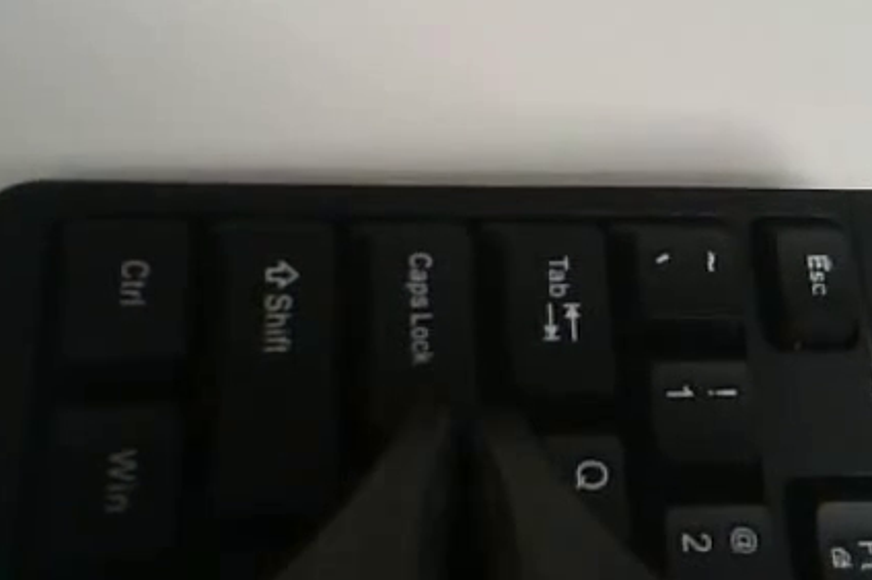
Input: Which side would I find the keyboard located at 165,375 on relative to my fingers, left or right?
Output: left
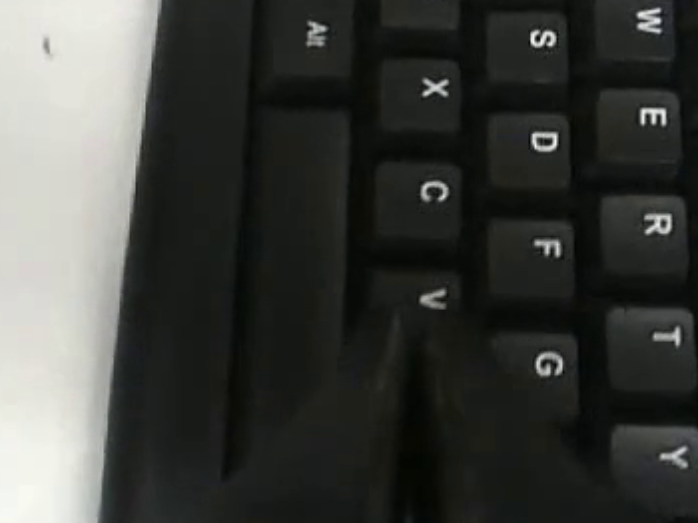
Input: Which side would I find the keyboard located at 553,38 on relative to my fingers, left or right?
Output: right
